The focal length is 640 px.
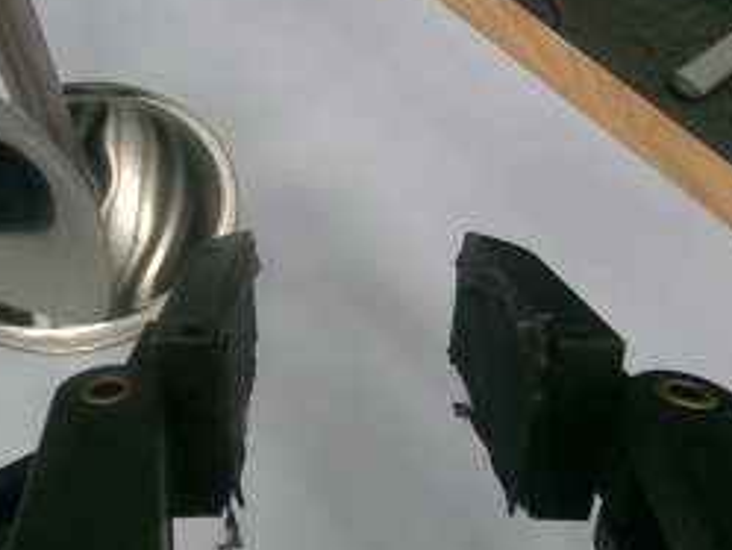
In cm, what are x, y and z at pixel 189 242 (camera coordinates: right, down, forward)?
(-8.1, -1.5, 28.4)

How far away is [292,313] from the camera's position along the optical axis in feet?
0.93

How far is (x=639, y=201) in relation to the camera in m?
0.35

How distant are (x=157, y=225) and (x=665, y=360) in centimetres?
23.9

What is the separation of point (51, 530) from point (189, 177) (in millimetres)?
263

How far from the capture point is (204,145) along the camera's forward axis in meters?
0.31

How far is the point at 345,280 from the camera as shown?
29.6 cm

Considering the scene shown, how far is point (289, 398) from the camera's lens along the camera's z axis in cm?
26.6

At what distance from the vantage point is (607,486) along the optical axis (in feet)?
0.26

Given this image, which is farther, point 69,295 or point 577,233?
point 577,233

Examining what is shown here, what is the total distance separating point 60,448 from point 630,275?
1.017ft

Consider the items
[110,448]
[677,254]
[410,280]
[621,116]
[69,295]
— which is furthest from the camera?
[621,116]

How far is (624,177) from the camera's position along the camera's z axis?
13.94 inches

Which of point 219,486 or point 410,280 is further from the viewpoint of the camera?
point 410,280

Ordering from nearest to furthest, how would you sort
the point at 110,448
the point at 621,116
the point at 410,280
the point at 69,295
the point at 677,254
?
the point at 110,448, the point at 69,295, the point at 410,280, the point at 677,254, the point at 621,116

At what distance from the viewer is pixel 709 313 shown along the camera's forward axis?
324mm

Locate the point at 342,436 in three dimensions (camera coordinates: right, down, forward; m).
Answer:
(-0.010, 0.066, 0.263)

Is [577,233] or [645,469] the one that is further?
[577,233]

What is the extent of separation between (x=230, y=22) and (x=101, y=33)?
0.240 feet

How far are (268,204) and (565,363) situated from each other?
0.25m

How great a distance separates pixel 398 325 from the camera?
11.45 inches

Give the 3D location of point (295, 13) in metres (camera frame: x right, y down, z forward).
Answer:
(-0.042, -0.155, 0.371)

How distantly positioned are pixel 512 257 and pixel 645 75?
142.4 cm
